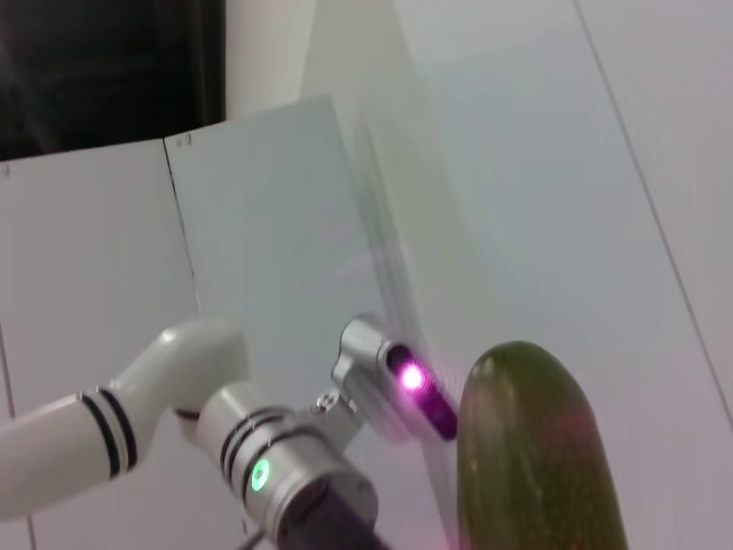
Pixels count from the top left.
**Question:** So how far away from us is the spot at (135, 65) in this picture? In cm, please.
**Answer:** Around 290.8 cm

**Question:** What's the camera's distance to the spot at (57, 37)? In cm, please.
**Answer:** Around 271.0 cm

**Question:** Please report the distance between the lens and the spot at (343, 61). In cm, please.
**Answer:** Around 121.3 cm

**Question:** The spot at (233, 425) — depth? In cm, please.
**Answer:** Around 44.6 cm

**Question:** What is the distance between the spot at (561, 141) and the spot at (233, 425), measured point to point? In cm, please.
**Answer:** Around 39.7 cm

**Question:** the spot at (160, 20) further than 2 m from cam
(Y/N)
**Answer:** Y

